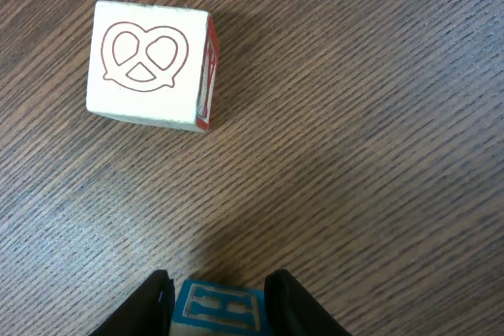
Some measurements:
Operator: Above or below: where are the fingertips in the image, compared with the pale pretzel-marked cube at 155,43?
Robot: below
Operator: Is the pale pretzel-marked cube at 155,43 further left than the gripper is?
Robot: yep
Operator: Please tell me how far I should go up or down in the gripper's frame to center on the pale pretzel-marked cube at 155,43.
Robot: 6.7 centimeters up
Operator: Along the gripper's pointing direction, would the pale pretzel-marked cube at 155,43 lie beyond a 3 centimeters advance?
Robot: nope
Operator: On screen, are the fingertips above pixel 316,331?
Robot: yep
